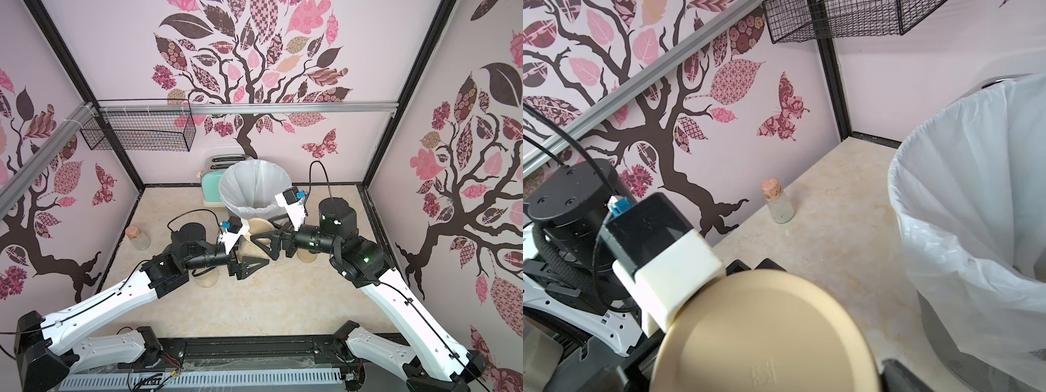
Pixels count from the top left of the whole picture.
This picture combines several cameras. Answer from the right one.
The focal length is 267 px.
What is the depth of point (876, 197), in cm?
65.8
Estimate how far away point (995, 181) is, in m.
0.331
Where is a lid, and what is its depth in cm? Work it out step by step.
Location: (766, 369)
Edge pixels: (654, 371), (876, 371)
Size in pixels = 876 - 654 = 222 px
True size ~ 7.7 cm
Distance = focal length * true size / size in pixels = 267 * 7.7 / 222 = 9.3 cm
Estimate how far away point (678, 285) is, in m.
0.104
